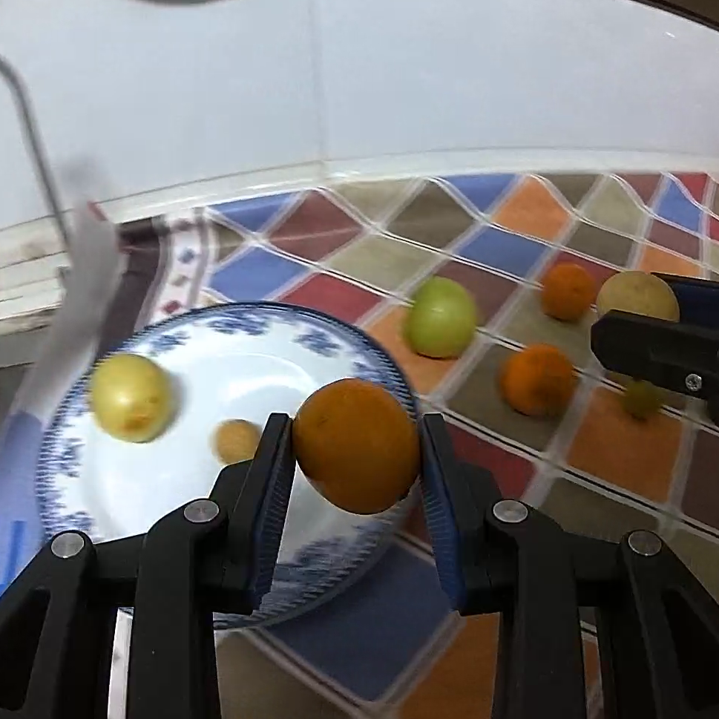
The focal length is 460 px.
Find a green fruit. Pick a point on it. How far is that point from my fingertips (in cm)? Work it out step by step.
Where the fingertips would meet: at (353, 430), depth ≈ 13.1 cm
Green fruit: at (440, 326), depth ≈ 26.3 cm
Forward = object depth - fingertip depth = 26.3 - 13.1 = 13.2 cm
Right of the fingertips ≈ 5.0 cm
Down from the fingertips ≈ -2.6 cm
Distance = sqrt(forward^2 + right^2 + down^2) = sqrt(13.2^2 + 5.0^2 + (-2.6)^2) = 14.4 cm
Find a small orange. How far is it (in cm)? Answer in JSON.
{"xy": [358, 450], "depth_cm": 10.4}
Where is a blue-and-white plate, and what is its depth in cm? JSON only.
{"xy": [242, 360], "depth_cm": 28.5}
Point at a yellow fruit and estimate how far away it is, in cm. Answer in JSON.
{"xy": [130, 397], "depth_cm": 21.5}
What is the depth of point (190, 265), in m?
0.39
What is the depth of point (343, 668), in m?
0.14
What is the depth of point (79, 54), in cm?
29.4
